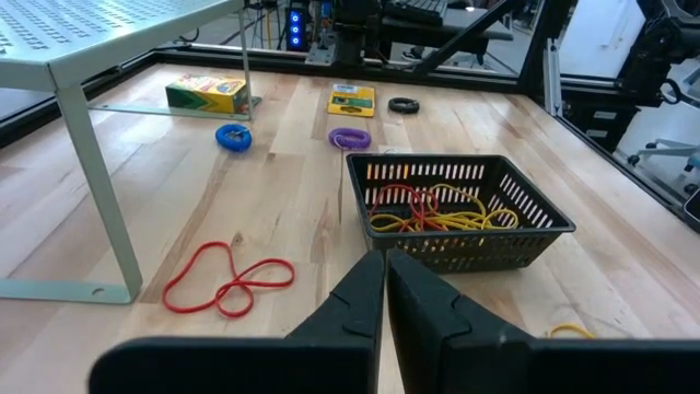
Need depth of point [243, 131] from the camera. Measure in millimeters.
439

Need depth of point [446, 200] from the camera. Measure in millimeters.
349

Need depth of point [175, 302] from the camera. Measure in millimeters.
238

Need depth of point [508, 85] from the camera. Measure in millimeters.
720

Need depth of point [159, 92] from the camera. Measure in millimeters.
552

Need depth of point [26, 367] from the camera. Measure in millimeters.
194

